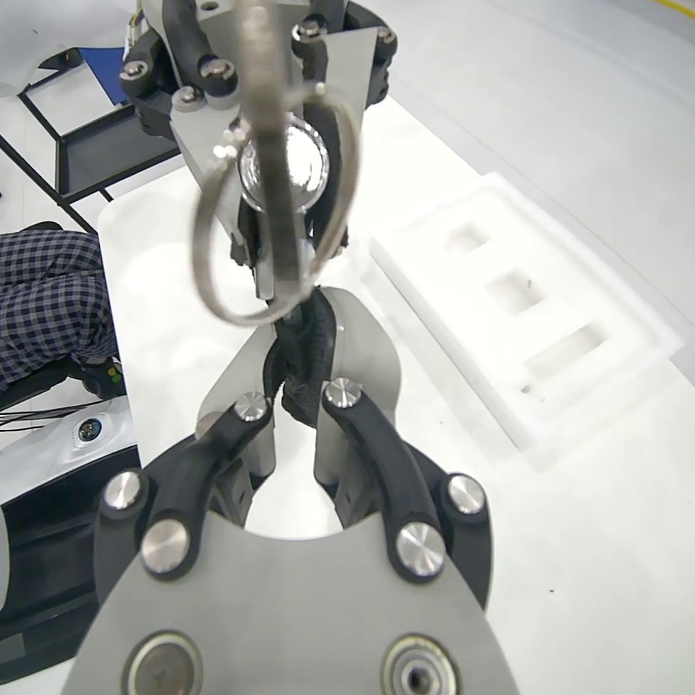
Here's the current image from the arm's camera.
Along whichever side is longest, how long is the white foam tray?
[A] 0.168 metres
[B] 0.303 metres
B
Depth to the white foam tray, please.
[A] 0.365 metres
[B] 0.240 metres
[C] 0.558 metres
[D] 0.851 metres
A
